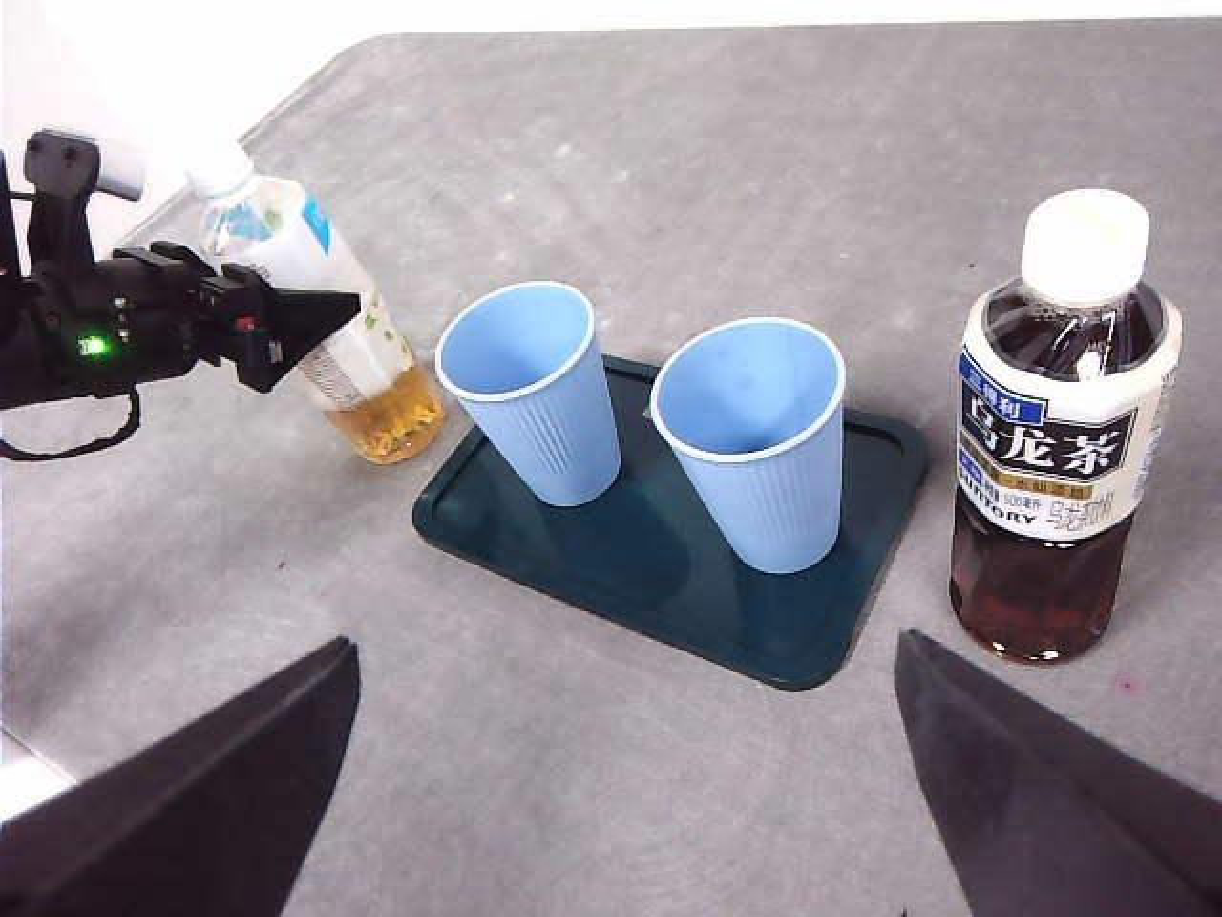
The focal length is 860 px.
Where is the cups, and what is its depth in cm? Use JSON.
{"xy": [531, 392], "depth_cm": 40.8}
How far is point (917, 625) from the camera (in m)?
0.40
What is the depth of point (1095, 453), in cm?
26.5
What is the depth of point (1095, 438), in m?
0.26
